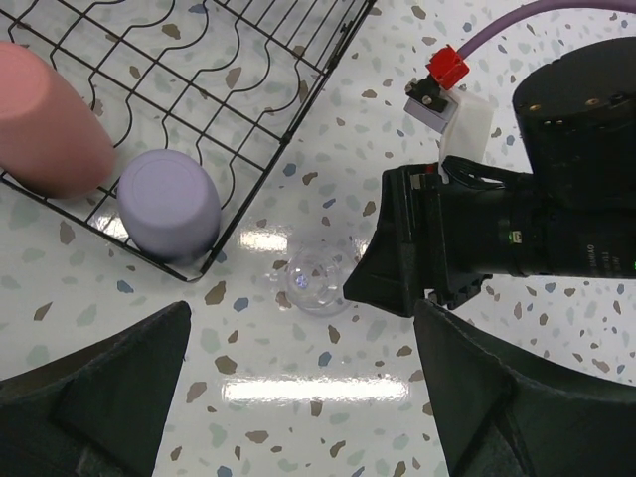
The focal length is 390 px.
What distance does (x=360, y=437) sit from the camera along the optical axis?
0.389 meters

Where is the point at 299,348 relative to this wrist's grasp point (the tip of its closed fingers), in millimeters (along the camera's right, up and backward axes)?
(-16, -81, -235)

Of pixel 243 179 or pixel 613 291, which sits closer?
pixel 243 179

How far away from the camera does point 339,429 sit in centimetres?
38.4

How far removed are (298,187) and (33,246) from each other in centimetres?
24.3

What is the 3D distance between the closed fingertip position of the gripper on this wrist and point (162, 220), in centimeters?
13.2

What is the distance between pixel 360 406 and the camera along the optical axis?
39.3 centimetres

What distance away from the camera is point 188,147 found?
37.5 centimetres

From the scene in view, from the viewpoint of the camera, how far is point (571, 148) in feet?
0.541

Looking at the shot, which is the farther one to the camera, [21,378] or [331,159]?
[331,159]

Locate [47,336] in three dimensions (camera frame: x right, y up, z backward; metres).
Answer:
(-0.234, -0.080, -0.323)

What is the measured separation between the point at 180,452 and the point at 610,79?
397 millimetres

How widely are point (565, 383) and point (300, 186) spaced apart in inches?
13.86

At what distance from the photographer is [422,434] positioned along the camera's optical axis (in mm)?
409

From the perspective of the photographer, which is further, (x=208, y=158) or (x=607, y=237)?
(x=208, y=158)

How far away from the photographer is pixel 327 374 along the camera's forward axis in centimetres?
38.8

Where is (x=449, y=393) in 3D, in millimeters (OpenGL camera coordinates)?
(35, -42, -107)

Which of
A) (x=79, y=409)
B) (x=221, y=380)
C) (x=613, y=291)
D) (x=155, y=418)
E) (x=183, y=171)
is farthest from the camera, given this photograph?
(x=613, y=291)

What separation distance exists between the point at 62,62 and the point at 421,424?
502 mm

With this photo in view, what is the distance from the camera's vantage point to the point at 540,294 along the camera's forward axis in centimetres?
47.7

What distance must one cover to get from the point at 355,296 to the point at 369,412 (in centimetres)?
15.6

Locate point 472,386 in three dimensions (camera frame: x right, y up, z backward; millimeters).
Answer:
(35, -34, -91)

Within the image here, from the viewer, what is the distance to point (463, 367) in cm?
9.6

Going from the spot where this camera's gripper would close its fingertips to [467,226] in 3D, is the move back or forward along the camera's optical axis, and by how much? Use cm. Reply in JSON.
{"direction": "forward", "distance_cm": 8.4}

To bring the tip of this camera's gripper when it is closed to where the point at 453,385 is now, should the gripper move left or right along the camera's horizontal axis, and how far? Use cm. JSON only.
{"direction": "right", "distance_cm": 4.3}

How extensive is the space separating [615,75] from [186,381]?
367mm

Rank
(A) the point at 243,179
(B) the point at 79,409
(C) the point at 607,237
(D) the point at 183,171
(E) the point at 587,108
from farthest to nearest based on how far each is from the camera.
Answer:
(A) the point at 243,179, (D) the point at 183,171, (C) the point at 607,237, (E) the point at 587,108, (B) the point at 79,409
